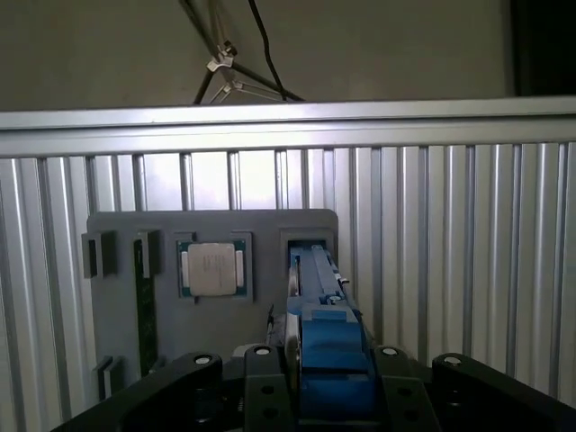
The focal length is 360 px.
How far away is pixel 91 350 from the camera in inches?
11.96

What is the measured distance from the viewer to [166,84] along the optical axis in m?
1.066

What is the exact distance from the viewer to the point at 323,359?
0.362ft

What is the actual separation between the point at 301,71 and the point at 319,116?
2.774ft

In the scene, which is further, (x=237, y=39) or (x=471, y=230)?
(x=237, y=39)

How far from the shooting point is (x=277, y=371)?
10.0cm

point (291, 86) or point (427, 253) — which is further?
point (291, 86)

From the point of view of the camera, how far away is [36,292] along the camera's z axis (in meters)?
0.300

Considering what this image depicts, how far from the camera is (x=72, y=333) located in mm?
303

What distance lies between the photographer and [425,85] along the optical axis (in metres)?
1.065

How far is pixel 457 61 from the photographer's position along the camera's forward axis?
1066 millimetres

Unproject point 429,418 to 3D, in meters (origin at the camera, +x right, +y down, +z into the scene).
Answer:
(0.032, 0.044, 0.079)

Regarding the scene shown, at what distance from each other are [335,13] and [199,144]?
964 mm

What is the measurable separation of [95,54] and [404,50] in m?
0.929

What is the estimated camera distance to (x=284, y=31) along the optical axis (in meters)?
1.051

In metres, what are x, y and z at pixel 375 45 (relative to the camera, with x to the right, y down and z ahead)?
(0.265, -0.526, 1.060)

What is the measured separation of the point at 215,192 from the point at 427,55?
102.5 centimetres

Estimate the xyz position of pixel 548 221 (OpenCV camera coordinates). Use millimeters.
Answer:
(226, 1, 304)

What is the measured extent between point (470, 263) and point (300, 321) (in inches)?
9.23

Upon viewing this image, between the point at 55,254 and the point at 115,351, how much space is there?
9.7 centimetres

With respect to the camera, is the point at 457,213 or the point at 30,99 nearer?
the point at 457,213
